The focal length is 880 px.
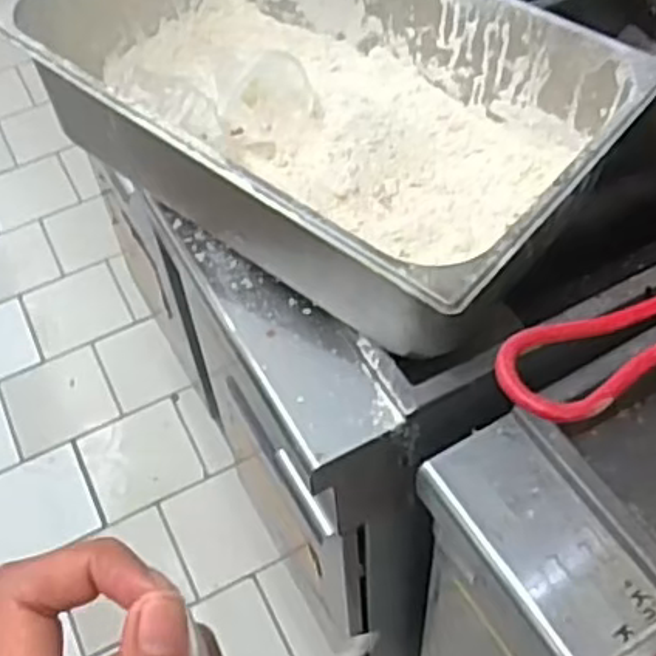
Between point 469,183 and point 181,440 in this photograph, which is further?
point 181,440

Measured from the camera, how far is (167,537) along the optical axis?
153.0 cm

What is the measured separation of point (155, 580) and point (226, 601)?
1307mm

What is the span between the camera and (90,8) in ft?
2.72

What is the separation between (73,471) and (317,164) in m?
1.00

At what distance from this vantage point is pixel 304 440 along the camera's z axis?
0.68 metres

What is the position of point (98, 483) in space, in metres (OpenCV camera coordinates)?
(-0.415, 0.281, 1.590)

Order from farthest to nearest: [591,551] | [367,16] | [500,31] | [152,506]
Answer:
1. [152,506]
2. [367,16]
3. [500,31]
4. [591,551]

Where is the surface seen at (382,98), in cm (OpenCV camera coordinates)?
(5.4, -22.4, 84.9)

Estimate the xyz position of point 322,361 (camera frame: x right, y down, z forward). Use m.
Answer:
(-0.005, 0.027, 0.723)

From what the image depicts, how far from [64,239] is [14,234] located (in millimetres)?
117

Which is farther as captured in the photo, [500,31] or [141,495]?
[141,495]

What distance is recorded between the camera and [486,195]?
796mm

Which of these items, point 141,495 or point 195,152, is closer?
point 195,152

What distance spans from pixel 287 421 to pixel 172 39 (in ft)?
1.50

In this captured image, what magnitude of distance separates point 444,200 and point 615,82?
173 mm

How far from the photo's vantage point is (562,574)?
614mm

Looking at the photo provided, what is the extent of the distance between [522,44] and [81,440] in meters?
1.16

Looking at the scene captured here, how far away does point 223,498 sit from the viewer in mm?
1539

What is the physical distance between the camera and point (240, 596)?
1472 mm

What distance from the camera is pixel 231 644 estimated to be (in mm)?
1455

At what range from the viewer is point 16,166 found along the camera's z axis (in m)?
1.99

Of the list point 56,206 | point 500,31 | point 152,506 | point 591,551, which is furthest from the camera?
point 56,206
